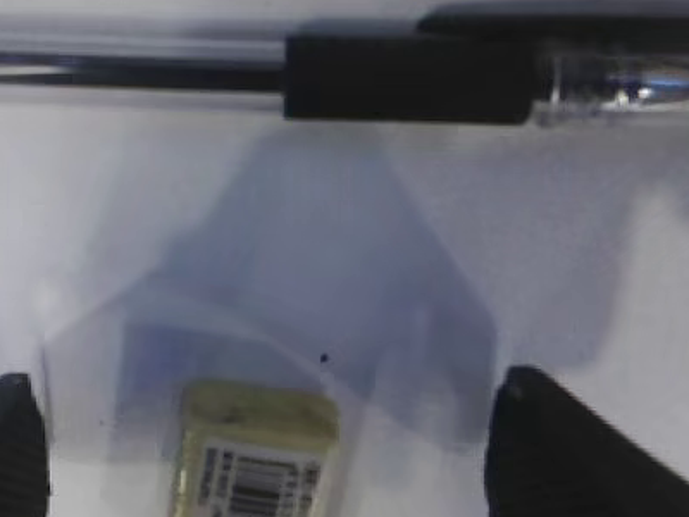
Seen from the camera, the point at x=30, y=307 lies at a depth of 11.7 centimeters.
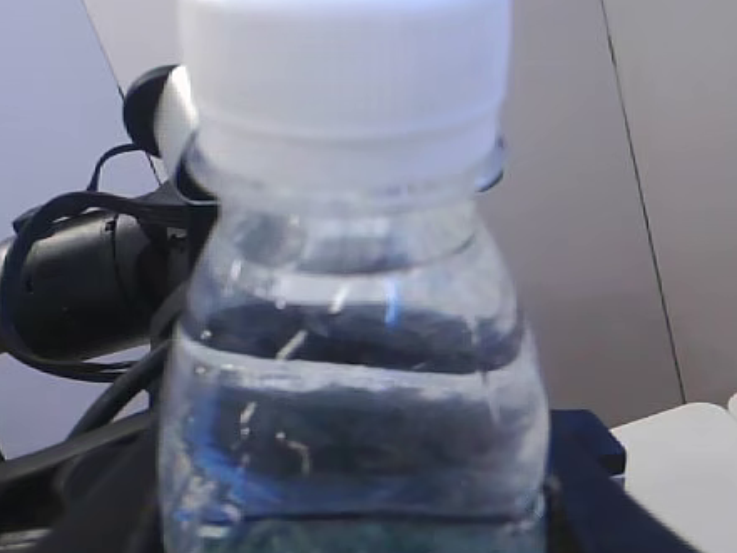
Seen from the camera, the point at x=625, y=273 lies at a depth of 129.5 centimeters.
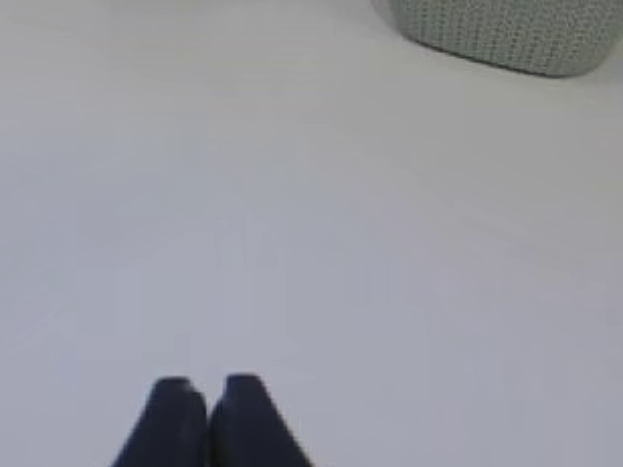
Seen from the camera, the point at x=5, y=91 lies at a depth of 53.0 centimeters.
